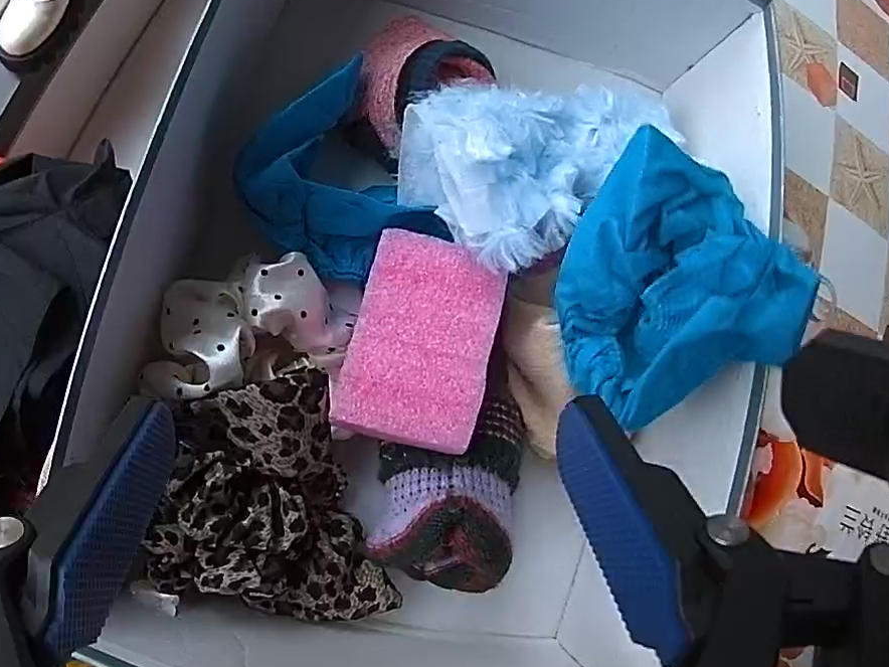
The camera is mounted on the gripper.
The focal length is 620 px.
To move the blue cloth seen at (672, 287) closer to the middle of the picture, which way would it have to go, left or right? left
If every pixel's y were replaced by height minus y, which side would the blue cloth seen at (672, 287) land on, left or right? right
